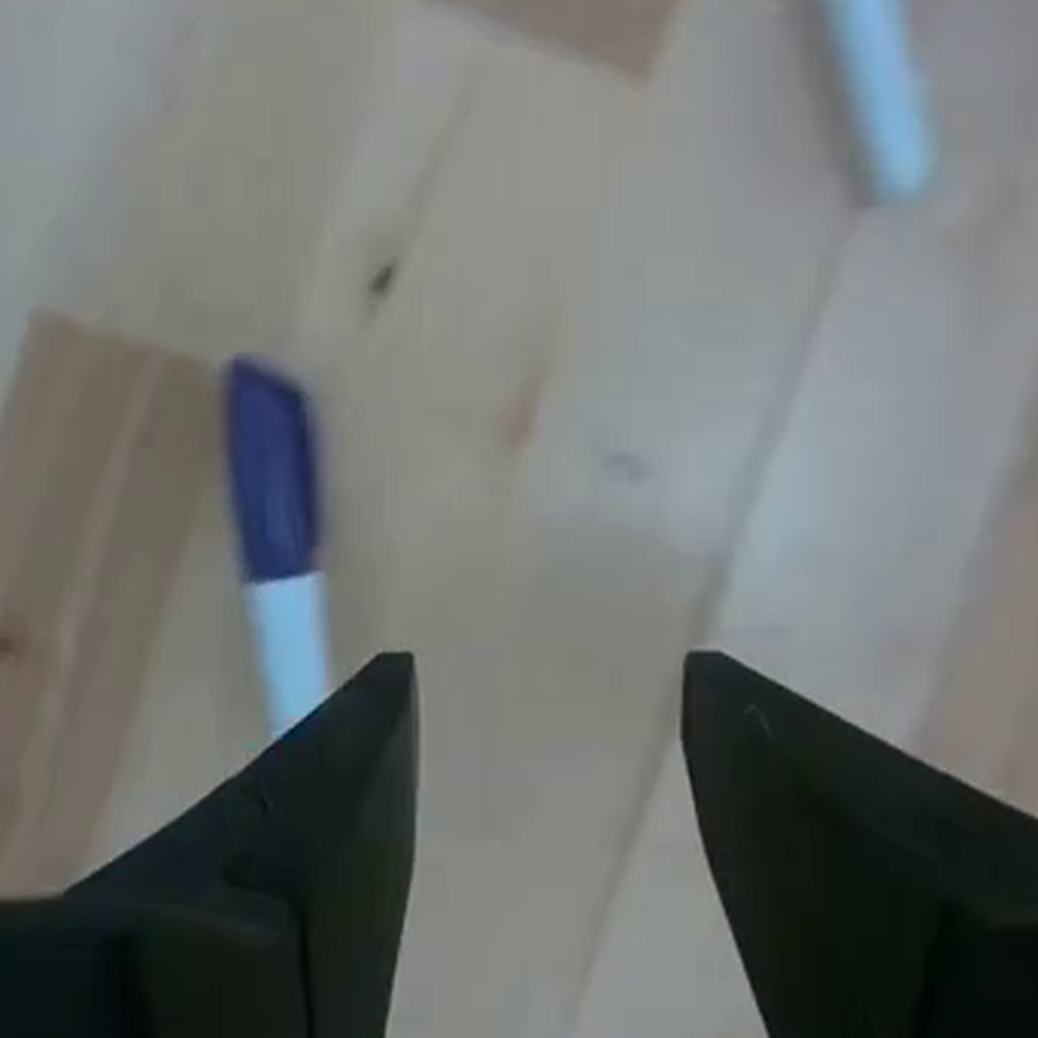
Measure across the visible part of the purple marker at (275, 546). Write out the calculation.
Physical span ≈ 1.3 cm
Edge pixels: (237, 549), (315, 543)
Span in pixels = √((315 − 237)² + (549 − 543)²) = 78 px
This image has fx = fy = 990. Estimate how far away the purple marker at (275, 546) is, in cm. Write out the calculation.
Distance = focal length × physical span ÷ span in pixels = 990 × 1.3 ÷ 78 = 16.5 cm
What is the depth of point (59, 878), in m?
0.175
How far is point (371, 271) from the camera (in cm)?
17.5
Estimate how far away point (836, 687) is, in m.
0.182
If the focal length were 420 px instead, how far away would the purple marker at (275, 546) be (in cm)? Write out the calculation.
Distance = focal length × physical span ÷ span in pixels = 420 × 1.3 ÷ 78 = 7.0 cm
